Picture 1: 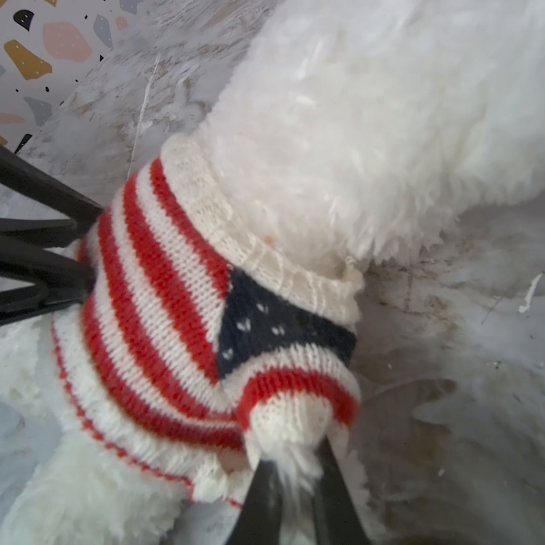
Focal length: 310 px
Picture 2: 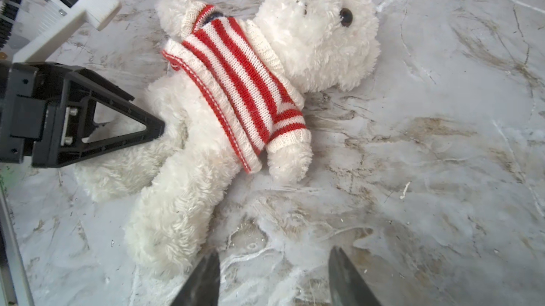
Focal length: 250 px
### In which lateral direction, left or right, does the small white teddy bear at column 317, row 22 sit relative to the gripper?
Right, that's it.

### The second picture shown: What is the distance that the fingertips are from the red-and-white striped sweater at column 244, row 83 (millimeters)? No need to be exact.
Around 153mm to the red-and-white striped sweater at column 244, row 83.

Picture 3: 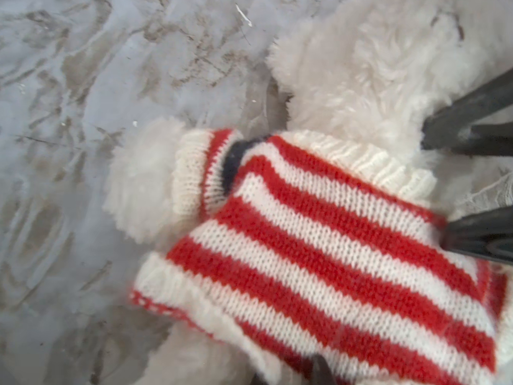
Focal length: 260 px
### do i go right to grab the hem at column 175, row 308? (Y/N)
N

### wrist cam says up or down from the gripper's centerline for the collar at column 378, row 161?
Up, toward the collar at column 378, row 161.

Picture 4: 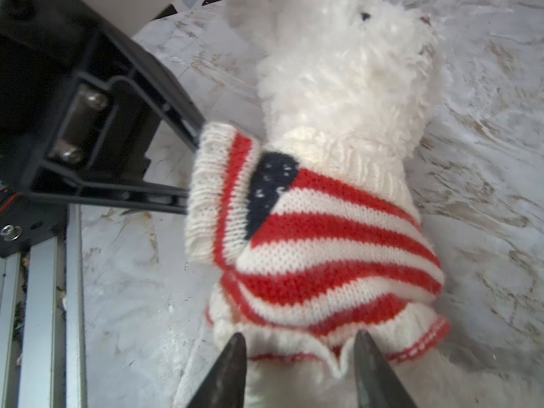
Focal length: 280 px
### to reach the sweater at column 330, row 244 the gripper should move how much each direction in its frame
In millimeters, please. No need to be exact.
About 13mm to the right, 22mm up and 23mm forward.

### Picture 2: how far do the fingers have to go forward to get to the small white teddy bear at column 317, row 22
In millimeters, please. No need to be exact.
Approx. 175mm.

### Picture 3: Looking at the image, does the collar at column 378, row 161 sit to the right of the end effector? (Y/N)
Y

